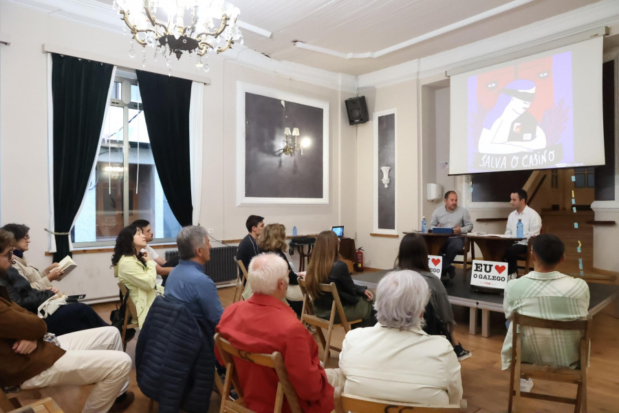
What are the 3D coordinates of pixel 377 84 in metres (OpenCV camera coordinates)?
(1.30, -2.32, 7.99)

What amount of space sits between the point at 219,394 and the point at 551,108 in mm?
5654

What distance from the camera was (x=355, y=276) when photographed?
5332 millimetres

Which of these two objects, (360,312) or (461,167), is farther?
(461,167)

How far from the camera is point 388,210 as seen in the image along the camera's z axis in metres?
7.80

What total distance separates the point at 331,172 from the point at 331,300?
4862 mm

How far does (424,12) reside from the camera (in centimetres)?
566

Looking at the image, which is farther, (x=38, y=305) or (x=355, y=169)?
(x=355, y=169)

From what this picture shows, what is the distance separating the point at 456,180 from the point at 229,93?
4.23 metres

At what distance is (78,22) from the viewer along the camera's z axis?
204 inches

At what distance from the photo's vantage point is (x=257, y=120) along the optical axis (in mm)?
6922

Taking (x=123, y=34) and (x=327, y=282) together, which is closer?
(x=327, y=282)

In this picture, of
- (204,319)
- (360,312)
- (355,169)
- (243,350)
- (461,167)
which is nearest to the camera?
(243,350)

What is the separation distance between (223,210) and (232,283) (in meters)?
1.16

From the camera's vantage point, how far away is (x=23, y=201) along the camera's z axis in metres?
4.82

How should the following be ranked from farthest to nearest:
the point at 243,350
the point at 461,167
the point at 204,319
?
the point at 461,167 > the point at 204,319 > the point at 243,350

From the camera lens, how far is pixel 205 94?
630 cm

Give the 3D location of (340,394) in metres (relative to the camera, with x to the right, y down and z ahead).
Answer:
(0.11, 0.65, 1.44)

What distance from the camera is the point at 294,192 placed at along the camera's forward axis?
24.4 ft

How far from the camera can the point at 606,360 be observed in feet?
11.4

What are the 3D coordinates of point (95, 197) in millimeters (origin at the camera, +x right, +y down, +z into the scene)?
(-2849, -115, 5609)

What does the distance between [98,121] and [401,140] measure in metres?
4.89

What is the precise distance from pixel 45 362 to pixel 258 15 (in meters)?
4.94
